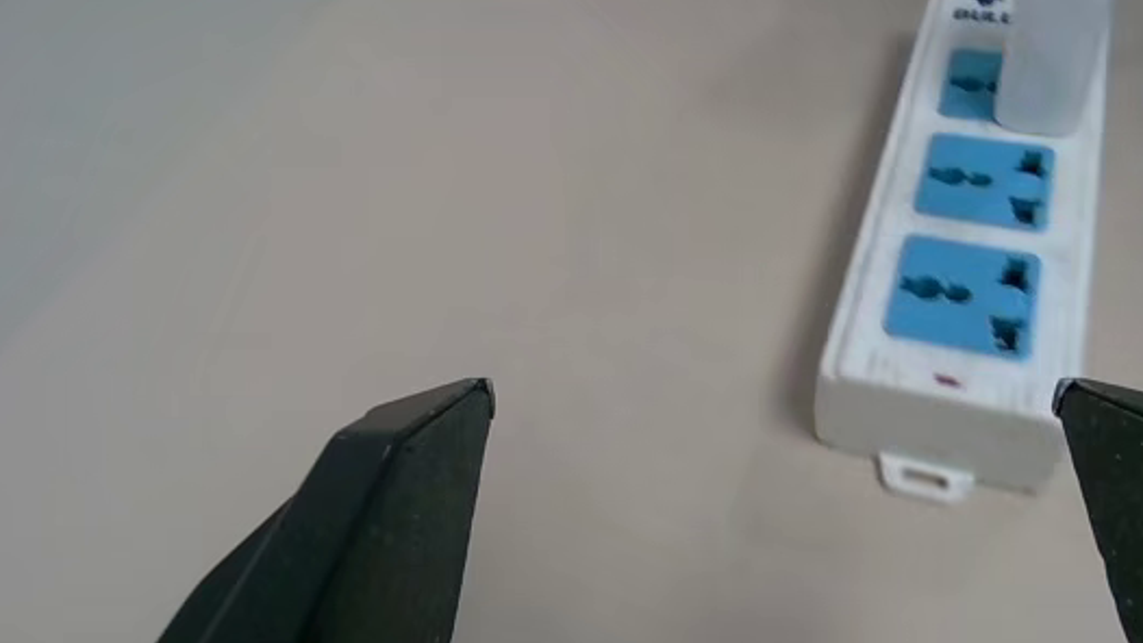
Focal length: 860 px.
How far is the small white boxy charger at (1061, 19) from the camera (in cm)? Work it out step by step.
Real size ≈ 2.3 cm
Opposite edges: (1016, 11), (1110, 28)
Size in pixels = √((1110 − 1016)² + (28 − 11)²) = 96 px
Depth = focal length × real size / size in pixels = 860 × 2.3 / 96 = 20.6 cm
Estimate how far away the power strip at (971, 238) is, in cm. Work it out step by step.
Real size ≈ 5.6 cm
Opposite edges: (865, 215), (1092, 266)
Size in pixels = √((1092 − 865)² + (266 − 215)²) = 233 px
Depth = focal length × real size / size in pixels = 860 × 5.6 / 233 = 20.7 cm
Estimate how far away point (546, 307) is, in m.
0.26
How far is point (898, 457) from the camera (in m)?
0.22
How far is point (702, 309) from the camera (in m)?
0.26
